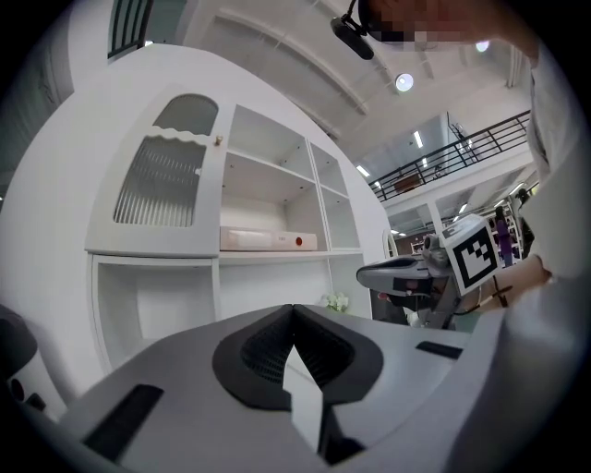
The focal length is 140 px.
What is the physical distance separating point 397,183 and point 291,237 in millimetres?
5992

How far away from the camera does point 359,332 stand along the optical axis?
0.064 metres

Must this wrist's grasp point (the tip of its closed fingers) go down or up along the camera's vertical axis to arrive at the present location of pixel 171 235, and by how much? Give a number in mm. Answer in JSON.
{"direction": "up", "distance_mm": 57}

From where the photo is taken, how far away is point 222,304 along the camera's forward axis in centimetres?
44.4

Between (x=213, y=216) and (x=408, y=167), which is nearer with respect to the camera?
(x=213, y=216)

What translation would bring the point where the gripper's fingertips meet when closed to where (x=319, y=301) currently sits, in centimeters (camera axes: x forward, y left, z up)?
(62.0, -12.8, -30.6)

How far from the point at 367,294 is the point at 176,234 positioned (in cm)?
79.8

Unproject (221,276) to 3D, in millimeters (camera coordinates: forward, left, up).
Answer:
(469, 270, -146)

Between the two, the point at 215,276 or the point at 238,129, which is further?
the point at 238,129

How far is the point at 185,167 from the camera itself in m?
0.261

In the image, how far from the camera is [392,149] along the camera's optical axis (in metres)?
4.371

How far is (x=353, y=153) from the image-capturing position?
4.644m

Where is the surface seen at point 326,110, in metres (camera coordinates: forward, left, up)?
(3.589, -1.047, 4.177)

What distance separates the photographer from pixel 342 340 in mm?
61

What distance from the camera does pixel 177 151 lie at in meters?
0.252

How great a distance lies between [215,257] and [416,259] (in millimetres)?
371

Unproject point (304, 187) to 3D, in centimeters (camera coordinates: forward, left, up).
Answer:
(59.3, -4.3, 22.2)

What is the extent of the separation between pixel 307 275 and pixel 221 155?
25.42 inches

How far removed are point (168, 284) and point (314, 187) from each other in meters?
0.660

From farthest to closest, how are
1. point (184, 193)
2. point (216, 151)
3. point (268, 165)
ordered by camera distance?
point (268, 165)
point (216, 151)
point (184, 193)

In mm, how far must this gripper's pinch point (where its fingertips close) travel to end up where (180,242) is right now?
264

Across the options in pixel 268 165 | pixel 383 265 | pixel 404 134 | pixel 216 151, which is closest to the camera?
pixel 383 265

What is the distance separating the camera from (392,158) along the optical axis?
4.586 metres

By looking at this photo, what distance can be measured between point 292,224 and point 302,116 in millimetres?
1396

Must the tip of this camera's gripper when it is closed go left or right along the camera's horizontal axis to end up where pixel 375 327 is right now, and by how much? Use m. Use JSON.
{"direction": "right", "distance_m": 0.038}

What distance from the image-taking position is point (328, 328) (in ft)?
0.235

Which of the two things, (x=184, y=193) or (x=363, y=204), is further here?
(x=363, y=204)
